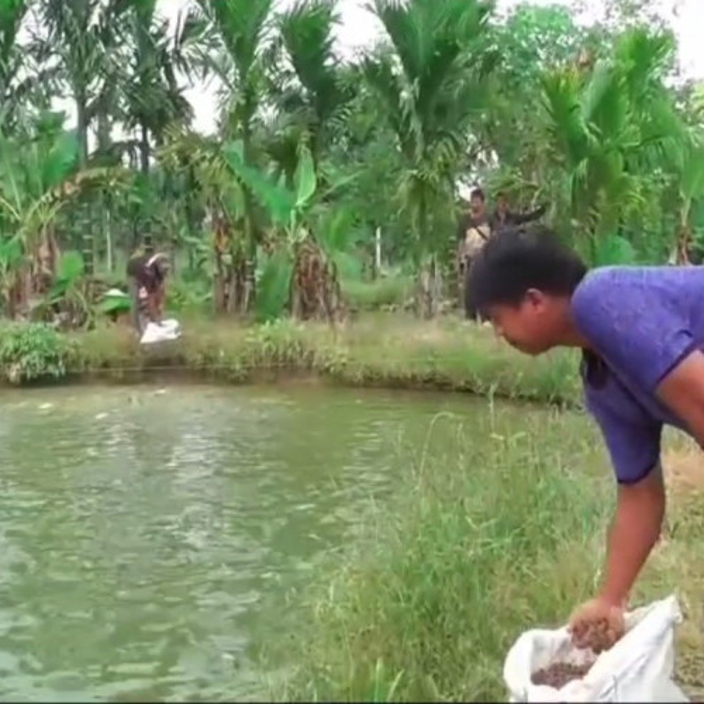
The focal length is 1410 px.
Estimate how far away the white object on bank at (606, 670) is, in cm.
276.6
